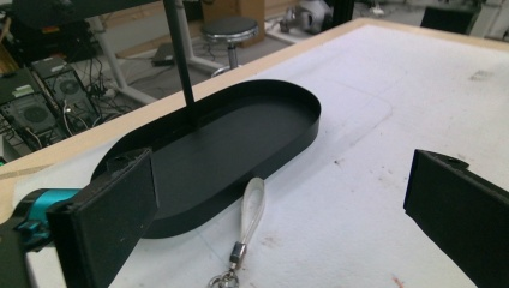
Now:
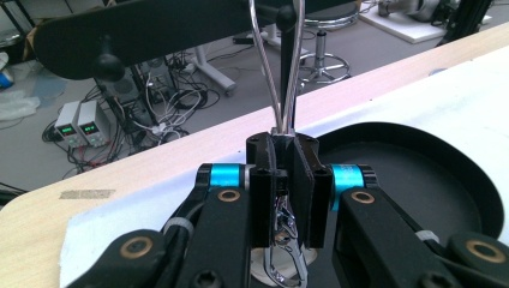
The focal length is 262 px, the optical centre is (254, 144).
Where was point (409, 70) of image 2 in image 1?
[286, 55]
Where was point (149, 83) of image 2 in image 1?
[66, 109]
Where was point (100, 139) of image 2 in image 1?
hidden
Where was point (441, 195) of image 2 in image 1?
[297, 116]
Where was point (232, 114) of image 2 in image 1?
hidden
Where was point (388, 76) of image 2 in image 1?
[271, 60]
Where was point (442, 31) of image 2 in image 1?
hidden
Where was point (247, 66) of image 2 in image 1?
[170, 85]
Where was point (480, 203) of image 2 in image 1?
[317, 114]
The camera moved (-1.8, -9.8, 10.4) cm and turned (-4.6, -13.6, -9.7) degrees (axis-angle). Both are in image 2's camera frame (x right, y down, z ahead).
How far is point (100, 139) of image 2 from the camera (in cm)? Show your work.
In image 1: hidden, so can't triangulate
Depth ≈ 133.3 cm
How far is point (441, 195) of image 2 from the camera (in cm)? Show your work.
In image 1: (297, 116)
Lens distortion: small
With the camera's turn undone = (297, 116) rotated by (4.6, 13.6, 9.7) degrees = (372, 106)
Parallax in y = 106 − 195 = -89 px
Pixels from centre = 106 − 144 = -38 px
Depth = (focal length × move down − pixels from centre × move ahead) ÷ parallax = (262 × (-9.8) − (-38) × 10.4) ÷ (-89) = (-2567.6 − (-395.2)) ÷ (-89) = -2172.4 ÷ (-89) = 24.4 cm
